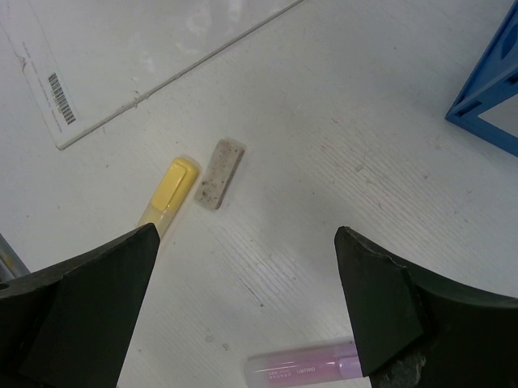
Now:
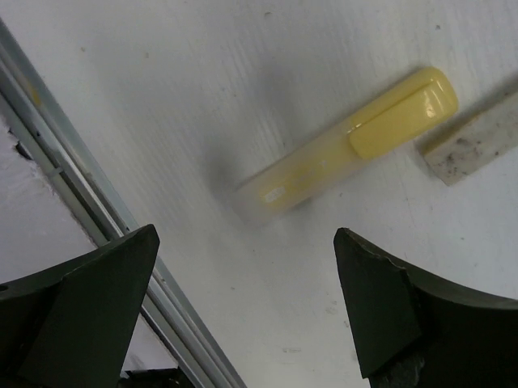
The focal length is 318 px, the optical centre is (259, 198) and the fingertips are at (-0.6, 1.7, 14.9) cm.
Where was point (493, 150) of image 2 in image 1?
[220, 181]
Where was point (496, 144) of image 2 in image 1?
[219, 177]
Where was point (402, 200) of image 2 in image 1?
[207, 231]
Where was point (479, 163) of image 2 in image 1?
[218, 190]
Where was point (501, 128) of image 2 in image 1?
[216, 169]
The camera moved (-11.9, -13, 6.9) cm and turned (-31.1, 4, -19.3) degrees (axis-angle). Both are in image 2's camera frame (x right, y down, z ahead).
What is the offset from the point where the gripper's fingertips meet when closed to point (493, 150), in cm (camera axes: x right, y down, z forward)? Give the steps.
Same point in image 1: (220, 181)
Lens distortion: small
Corrected for the turn = (220, 181) rotated by (31.1, -4, 19.3) degrees = (230, -36)
Disparity in x = 230 - 493 = -263 px
Pixels from centre = 230 - 259 = -29 px
Depth = (focal length × move right - pixels from centre × move ahead) / disparity = (318 × (-11.9) - (-29) × 6.9) / (-263) = (-3784.2 - (-200.1)) / (-263) = -3584.1 / (-263) = 13.6 cm
Right of the camera ≈ 10.2 cm
Down from the camera ≈ -2.1 cm
From the fingertips = (right, down, depth) - fingertips = (10.2, -2.1, 13.6) - (-0.6, 1.7, 14.9) = (10.8, -3.8, -1.3) cm
Between the fingers? no
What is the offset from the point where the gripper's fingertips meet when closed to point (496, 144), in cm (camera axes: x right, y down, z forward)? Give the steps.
Same point in image 1: (219, 177)
Lens distortion: small
Corrected for the turn = (219, 177) rotated by (31.1, -4, 19.3) degrees = (230, -43)
Disparity in x = 230 - 496 = -266 px
Pixels from centre = 230 - 259 = -29 px
Depth = (focal length × move right - pixels from centre × move ahead) / disparity = (318 × (-11.9) - (-29) × 6.9) / (-266) = (-3784.2 - (-200.1)) / (-266) = -3584.1 / (-266) = 13.5 cm
Right of the camera ≈ 10.2 cm
Down from the camera ≈ -2.4 cm
From the fingertips = (right, down, depth) - fingertips = (10.2, -2.4, 13.5) - (-0.6, 1.7, 14.9) = (10.8, -4.1, -1.4) cm
Between the fingers? no
